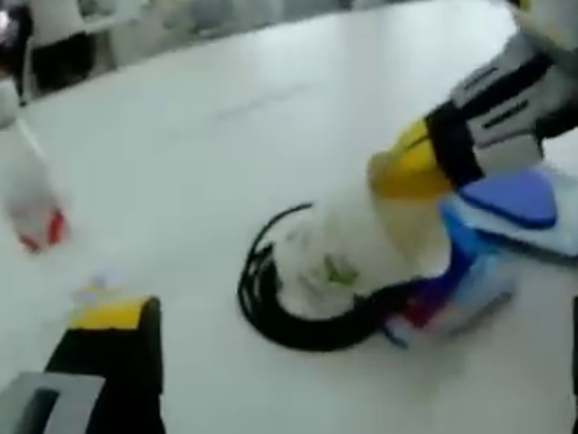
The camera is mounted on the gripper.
Give me the range from the camera to the desk at [317, 81].
The desk at [317, 81] sits about 62.1 centimetres away.
how far away is the spot at [306, 253] from the camera in this shot
Close to 19.1 centimetres.
Compute the norm of the vector from the desk at [317, 81] to the cup at [336, 255].
approx 51.0 centimetres
For this image, determine the depth of the spot at [64, 144].
Estimated at 54.6 centimetres.
Tell me if the spot at [482, 257] is farther away than the spot at [552, 406].
Yes
I'd like to know which is nearer the camera: the cup at [336, 255] or the spot at [489, 292].
The cup at [336, 255] is nearer.
